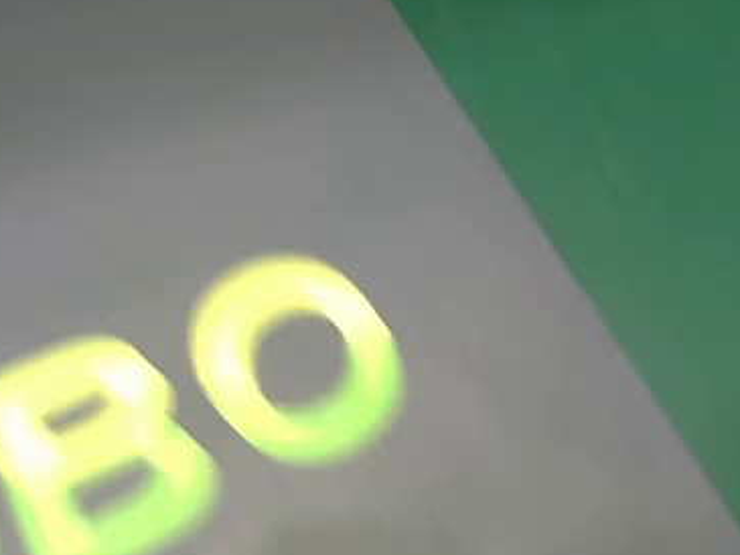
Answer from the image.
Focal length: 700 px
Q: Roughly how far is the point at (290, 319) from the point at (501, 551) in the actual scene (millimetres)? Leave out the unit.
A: 60
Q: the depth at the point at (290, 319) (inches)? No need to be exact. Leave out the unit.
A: 6
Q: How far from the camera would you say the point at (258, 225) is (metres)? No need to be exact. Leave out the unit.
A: 0.15
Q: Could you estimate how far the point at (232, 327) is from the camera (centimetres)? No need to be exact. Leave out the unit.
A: 14
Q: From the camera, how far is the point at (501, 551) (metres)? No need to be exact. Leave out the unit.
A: 0.13
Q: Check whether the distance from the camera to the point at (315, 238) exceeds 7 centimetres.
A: yes
